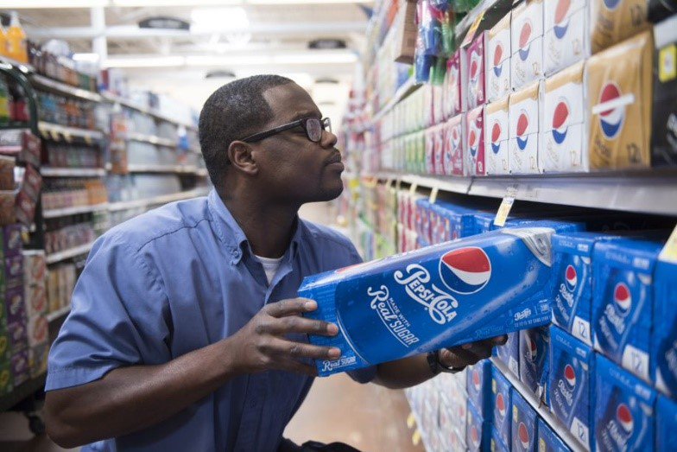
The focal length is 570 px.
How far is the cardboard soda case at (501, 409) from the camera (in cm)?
162.7
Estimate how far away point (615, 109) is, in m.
0.904
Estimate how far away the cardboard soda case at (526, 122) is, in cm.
135.5
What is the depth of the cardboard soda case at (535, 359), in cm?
132.6
